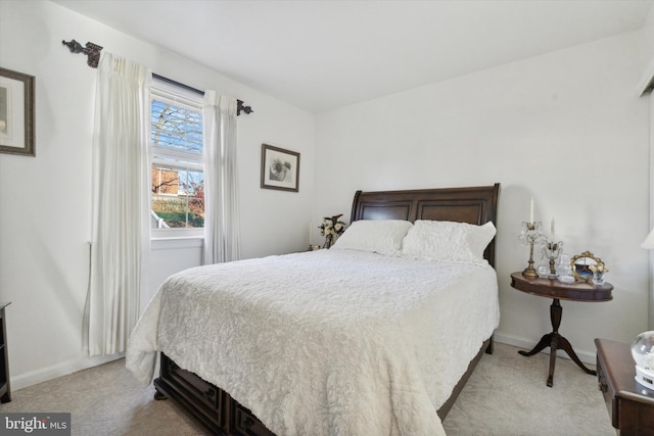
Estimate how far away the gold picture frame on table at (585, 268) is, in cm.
216.0
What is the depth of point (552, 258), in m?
2.342
